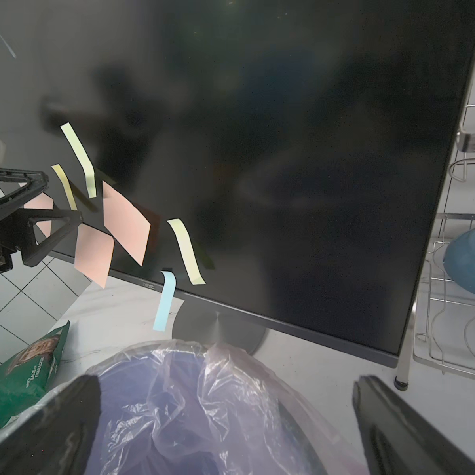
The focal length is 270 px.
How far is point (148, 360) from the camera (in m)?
0.199
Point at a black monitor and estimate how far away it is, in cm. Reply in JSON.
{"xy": [266, 121], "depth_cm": 17.0}
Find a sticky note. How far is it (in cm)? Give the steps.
Pixel: (181, 234)
Endpoints: (174, 218), (199, 284)
Size in the image = √((199 − 174)² + (284 − 218)²) = 71 px
Actual size ≈ 7.7 cm
Distance from the camera = focal length × actual size / size in the image = 270 × 7.7 / 71 = 29.3 cm
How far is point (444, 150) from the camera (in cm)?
13.6
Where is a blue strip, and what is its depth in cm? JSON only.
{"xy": [168, 289], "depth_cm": 34.1}
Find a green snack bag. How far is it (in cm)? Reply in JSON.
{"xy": [13, 388], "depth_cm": 49.3}
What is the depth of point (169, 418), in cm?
21.3
